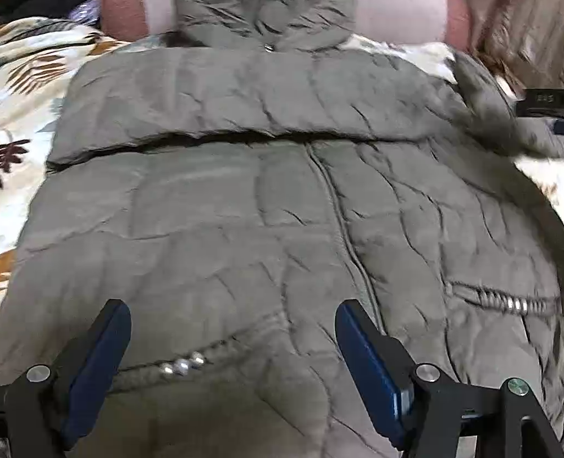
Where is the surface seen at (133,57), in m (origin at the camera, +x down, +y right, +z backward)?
(-0.194, -0.162, -0.318)

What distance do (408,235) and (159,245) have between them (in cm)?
18.2

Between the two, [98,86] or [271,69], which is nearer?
[98,86]

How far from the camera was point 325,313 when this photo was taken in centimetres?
19.7

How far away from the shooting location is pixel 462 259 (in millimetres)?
234

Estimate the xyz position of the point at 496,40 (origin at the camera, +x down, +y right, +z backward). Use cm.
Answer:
(-41.1, 50.9, -56.7)

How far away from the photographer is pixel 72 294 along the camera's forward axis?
0.605ft

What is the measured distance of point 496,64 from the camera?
0.569 meters

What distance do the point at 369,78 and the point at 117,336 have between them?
41.6 centimetres

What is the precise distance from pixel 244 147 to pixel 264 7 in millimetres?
340

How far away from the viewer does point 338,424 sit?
0.510 ft

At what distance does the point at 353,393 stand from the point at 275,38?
19.00 inches

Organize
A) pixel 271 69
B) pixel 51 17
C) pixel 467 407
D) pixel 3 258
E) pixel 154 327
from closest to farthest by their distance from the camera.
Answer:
1. pixel 467 407
2. pixel 154 327
3. pixel 3 258
4. pixel 271 69
5. pixel 51 17

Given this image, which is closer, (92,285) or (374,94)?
(92,285)

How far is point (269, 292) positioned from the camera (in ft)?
0.663

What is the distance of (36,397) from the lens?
5.5 cm

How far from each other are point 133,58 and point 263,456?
0.388 metres

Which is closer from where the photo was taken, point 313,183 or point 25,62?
point 313,183

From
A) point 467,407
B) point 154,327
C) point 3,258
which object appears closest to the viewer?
point 467,407

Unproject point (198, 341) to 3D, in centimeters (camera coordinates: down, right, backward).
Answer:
(6.3, -4.5, -17.7)

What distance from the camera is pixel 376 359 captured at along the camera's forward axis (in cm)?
8.4

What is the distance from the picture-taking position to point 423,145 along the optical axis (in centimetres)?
33.9

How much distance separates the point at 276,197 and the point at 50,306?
18.1 cm
